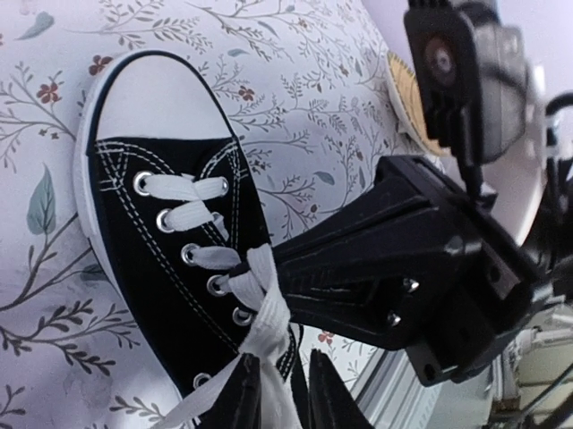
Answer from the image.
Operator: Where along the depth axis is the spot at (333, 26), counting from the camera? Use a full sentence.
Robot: Looking through the camera, the spot at (333, 26) is about 35.7 centimeters away.
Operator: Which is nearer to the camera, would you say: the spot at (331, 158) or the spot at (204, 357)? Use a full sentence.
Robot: In this photo, of the spot at (331, 158) and the spot at (204, 357), the one closer to the camera is the spot at (204, 357).
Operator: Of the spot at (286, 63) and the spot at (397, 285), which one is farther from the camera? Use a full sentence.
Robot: Depth comparison of the spot at (397, 285) and the spot at (286, 63): the farther is the spot at (286, 63).
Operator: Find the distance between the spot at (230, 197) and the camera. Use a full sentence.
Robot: The estimated depth of the spot at (230, 197) from the camera is 14.2 centimeters.
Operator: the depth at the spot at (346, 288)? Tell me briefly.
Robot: The depth of the spot at (346, 288) is 12.2 centimeters.
